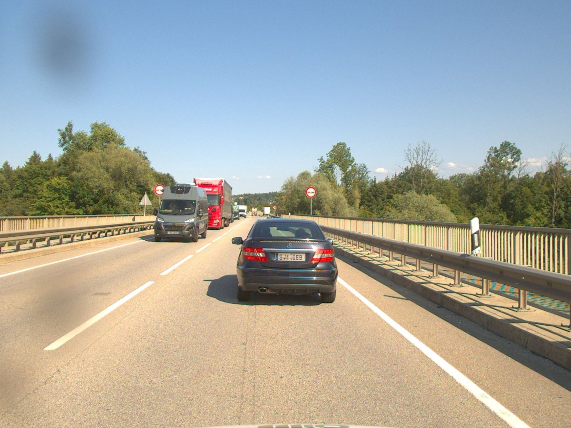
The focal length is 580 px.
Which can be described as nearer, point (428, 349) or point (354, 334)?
point (428, 349)

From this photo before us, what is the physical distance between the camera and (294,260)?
28.8 feet

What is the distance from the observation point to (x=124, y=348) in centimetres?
636

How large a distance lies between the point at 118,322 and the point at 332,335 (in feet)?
9.62

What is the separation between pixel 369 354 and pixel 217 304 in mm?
3764

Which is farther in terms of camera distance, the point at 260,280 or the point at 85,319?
the point at 260,280

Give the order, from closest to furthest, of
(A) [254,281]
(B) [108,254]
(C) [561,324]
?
1. (C) [561,324]
2. (A) [254,281]
3. (B) [108,254]

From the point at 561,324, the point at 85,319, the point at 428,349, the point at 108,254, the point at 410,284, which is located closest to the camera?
the point at 428,349

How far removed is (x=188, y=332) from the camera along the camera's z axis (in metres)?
7.28

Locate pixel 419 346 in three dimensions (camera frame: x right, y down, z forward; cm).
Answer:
(154, 146, 669)

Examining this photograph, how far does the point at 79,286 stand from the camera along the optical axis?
11.3m

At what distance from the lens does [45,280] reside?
12.1 m

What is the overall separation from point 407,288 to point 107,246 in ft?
49.5

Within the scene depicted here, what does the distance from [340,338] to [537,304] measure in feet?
10.8

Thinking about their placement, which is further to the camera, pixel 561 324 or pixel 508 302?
pixel 508 302

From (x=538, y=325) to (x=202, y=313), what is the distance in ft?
15.1

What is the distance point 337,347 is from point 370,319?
75.6 inches

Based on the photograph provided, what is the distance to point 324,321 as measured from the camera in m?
8.23

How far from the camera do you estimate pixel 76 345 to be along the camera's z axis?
6503 mm

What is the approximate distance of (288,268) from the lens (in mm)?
8642

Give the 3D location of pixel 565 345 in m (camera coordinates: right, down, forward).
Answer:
(2.88, 1.30, 6.01)

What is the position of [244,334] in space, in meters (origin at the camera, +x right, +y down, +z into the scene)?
(-0.52, 1.45, 7.26)

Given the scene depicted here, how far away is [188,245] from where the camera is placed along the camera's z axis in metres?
24.9
